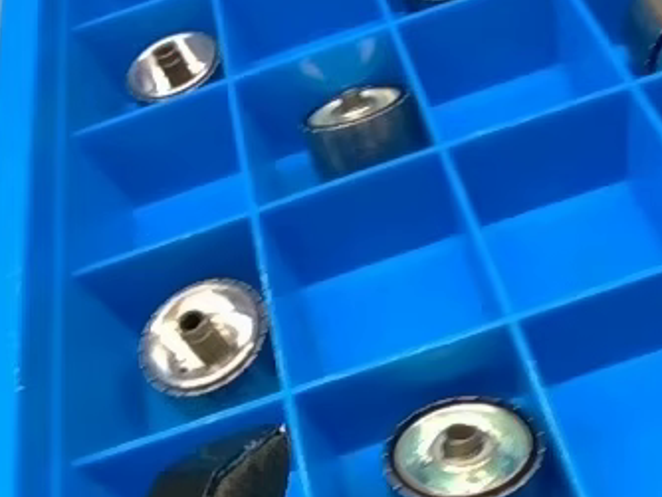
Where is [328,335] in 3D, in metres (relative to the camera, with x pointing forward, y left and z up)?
(0.215, 0.001, -0.024)

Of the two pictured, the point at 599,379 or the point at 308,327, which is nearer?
the point at 599,379

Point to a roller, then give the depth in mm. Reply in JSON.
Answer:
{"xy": [464, 462], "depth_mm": 156}

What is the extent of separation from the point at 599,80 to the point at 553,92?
32mm

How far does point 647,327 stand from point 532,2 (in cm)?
11.2

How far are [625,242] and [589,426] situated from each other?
0.056 metres

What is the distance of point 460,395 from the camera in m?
0.177

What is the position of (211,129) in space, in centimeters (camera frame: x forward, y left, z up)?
(25.3, 3.7, 3.6)

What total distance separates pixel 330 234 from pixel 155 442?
7.3 centimetres

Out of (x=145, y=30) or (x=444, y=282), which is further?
(x=145, y=30)

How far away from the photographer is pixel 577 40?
22.7 cm

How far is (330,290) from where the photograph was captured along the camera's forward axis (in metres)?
0.224

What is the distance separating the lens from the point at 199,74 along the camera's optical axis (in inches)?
10.51

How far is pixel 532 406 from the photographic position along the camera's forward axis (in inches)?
6.44

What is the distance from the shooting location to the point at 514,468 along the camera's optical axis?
0.152 metres

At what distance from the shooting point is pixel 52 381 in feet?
0.591

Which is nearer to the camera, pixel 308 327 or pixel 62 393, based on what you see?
pixel 62 393

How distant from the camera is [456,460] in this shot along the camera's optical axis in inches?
6.18
